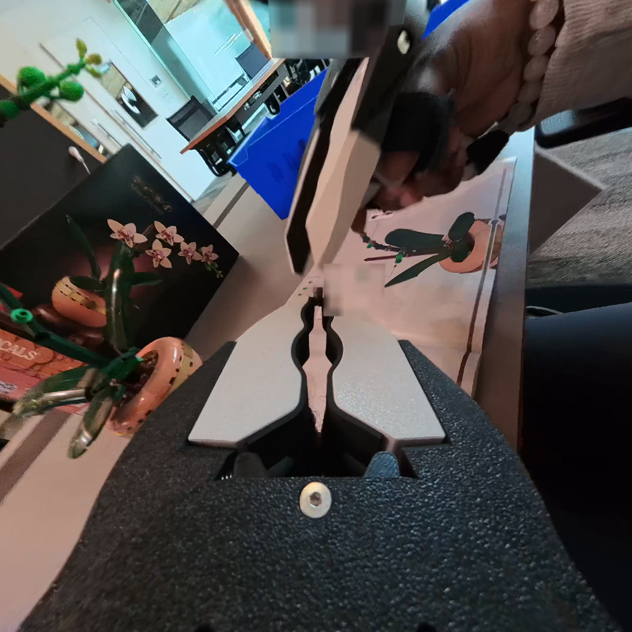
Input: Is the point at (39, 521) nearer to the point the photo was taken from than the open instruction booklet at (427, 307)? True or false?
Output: False.
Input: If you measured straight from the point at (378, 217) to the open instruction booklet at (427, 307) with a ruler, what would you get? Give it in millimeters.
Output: 144 millimeters.
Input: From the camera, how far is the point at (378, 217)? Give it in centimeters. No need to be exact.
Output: 29 centimeters.
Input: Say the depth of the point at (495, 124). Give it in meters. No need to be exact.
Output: 0.16 meters.
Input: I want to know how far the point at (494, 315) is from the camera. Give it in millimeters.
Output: 163 millimeters.
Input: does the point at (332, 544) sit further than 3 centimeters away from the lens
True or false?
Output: True.
